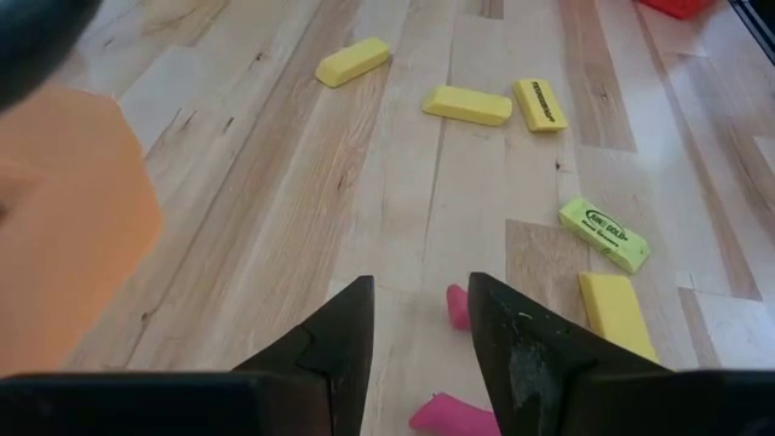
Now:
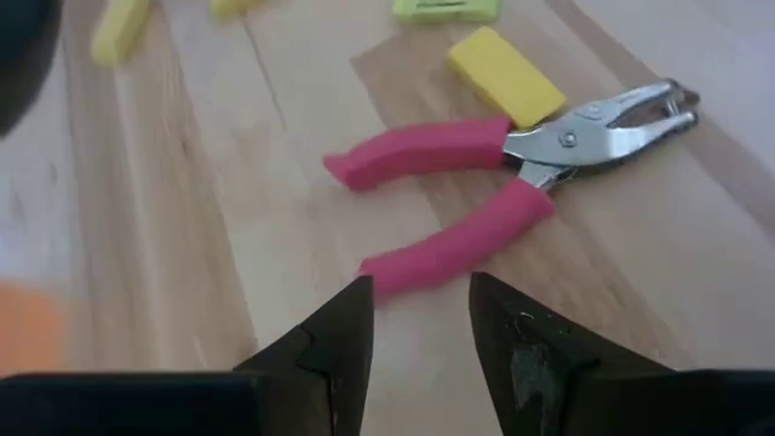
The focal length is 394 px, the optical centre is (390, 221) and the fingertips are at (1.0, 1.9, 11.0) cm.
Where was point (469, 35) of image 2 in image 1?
[609, 274]
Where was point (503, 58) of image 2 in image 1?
[627, 312]
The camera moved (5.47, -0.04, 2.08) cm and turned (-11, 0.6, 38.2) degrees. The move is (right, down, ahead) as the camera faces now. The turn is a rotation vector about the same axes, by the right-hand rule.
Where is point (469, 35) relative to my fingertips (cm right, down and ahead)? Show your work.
Same point in image 1: (609, 274)
Lens distortion: small
Without the rotation = (609, 274) rotated by (11, -0.6, -38.2) degrees = (571, 55)
Disparity in x = 571 − 469 = 102 px
Pixels from centre = 571 − 390 = 181 px
Depth = (focal length × move right − pixels from centre × move ahead) / disparity = (394 × 5.47 − 181 × 2.08) / 102 = (2155.18 − 376.48) / 102 = 1778.7 / 102 = 17.4 cm
Right of the camera = (x − centre x) × depth / focal length = (469 − 390) × 17.4 / 394 = 3.5 cm
Down from the camera = (y − centre y) × depth / focal length = (35 − 221) × 17.4 / 394 = -8.2 cm
Offset = (right, down, depth) − fingertips = (3.5, -8.2, 17.4) − (1.0, 1.9, 11.0) = (2.5, -10.1, 6.4) cm
Is that point where the fingertips would close? no
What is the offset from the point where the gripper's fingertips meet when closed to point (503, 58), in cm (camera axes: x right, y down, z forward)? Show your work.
Same point in image 1: (627, 312)
Lens distortion: small
Without the rotation = (627, 312) rotated by (11, -0.6, -38.2) degrees = (606, 76)
Disparity in x = 606 − 503 = 103 px
Pixels from centre = 606 − 390 = 216 px
Depth = (focal length × move right − pixels from centre × move ahead) / disparity = (394 × 5.47 − 216 × 2.08) / 103 = (2155.18 − 449.28) / 103 = 1705.9 / 103 = 16.6 cm
Right of the camera = (x − centre x) × depth / focal length = (503 − 390) × 16.6 / 394 = 4.8 cm
Down from the camera = (y − centre y) × depth / focal length = (58 − 221) × 16.6 / 394 = -6.9 cm
Offset = (right, down, depth) − fingertips = (4.8, -6.9, 16.6) − (1.0, 1.9, 11.0) = (3.8, -8.8, 5.6) cm
Is that point where the fingertips would close? no
